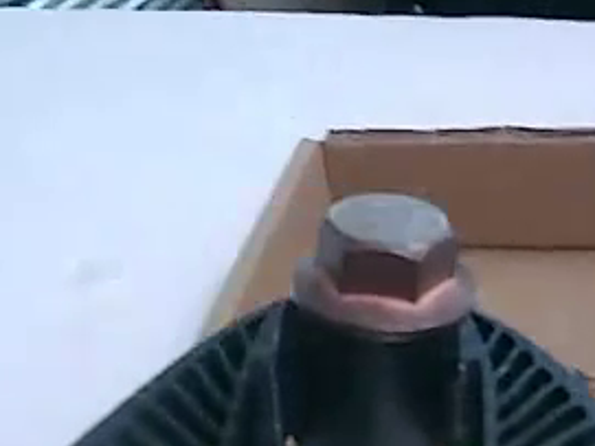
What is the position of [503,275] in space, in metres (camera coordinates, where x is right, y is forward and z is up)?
(0.060, 0.284, -0.015)

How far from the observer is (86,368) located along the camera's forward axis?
28.8 cm

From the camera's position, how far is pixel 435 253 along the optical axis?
11.4cm

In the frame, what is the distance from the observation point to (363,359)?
11.4 cm

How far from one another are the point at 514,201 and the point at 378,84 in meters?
0.13

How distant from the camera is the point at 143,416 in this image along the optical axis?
10.7cm

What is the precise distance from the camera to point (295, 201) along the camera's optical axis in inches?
10.94

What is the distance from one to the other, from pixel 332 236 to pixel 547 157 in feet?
0.56

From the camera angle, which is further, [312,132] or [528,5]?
[528,5]

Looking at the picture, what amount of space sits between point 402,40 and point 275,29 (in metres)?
0.07

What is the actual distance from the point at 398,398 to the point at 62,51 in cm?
38.9

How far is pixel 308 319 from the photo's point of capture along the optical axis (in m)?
0.12

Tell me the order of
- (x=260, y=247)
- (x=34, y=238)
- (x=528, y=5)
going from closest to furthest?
(x=260, y=247), (x=34, y=238), (x=528, y=5)

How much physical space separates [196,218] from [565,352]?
0.14m

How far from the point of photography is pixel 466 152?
27.9cm

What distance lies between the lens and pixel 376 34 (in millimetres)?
438

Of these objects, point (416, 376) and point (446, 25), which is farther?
point (446, 25)

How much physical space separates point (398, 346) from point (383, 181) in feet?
0.60

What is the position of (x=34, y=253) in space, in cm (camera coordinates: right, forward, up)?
(-8.7, 33.9, -1.0)

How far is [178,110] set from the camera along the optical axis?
407 mm

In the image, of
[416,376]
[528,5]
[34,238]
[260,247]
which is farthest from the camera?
[528,5]

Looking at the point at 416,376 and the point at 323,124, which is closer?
the point at 416,376

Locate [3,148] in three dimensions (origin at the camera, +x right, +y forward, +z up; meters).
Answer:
(-0.115, 0.404, 0.030)
